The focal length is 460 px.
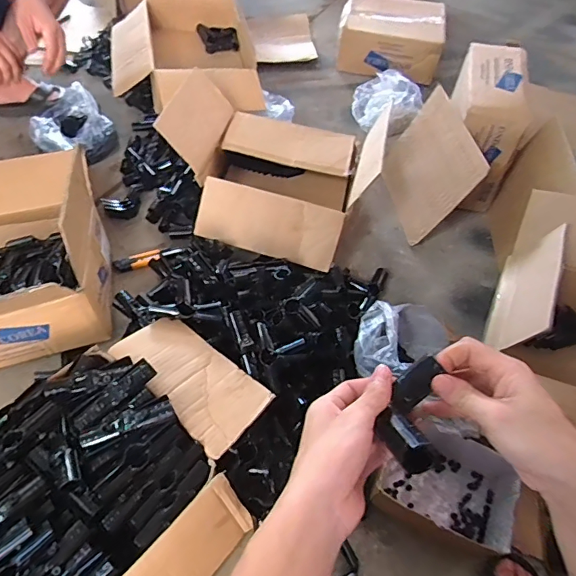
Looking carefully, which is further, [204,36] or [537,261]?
[204,36]

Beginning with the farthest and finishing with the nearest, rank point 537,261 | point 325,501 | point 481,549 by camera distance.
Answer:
1. point 537,261
2. point 481,549
3. point 325,501

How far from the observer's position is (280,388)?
777 millimetres

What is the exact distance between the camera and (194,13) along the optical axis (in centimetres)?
142.8

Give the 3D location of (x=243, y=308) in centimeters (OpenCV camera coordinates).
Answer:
(-8.4, 3.8, 86.2)

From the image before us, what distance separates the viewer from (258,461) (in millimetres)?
742

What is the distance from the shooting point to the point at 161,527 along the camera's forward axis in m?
0.625

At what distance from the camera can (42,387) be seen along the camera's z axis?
2.321ft

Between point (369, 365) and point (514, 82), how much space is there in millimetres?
777

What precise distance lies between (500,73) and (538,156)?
0.761 ft

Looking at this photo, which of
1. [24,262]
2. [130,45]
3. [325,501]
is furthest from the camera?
[130,45]

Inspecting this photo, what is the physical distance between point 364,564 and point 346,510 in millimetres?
490

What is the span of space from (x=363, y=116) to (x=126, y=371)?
3.242 ft

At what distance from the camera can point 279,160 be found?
1.101 m

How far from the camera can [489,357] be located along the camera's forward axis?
1.254 ft

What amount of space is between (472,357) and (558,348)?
2.169 ft

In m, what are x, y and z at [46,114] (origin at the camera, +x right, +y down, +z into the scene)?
(-0.654, -0.471, 1.241)

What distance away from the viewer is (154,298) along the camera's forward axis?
96.7 centimetres

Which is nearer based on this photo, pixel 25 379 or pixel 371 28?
pixel 25 379

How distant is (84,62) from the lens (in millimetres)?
1477

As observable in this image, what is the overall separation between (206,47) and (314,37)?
1.676ft

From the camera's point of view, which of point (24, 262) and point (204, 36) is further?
point (204, 36)

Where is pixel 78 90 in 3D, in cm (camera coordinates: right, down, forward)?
(-54.7, -51.6, 119.8)
